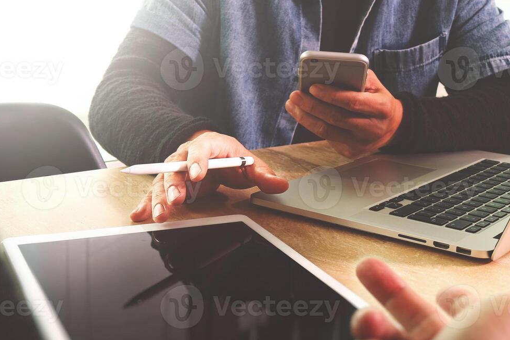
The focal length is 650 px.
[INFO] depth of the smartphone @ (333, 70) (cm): 73.6
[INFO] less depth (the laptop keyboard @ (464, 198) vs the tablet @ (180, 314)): tablet
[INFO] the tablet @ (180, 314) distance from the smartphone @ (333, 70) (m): 0.393
